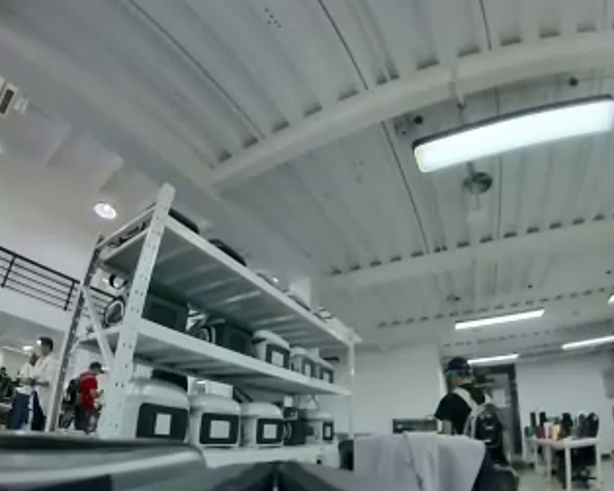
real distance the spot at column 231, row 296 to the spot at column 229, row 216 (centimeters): 82
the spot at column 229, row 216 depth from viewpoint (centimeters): 222
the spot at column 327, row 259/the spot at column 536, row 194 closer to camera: spot at column 536, row 194
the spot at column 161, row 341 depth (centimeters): 93
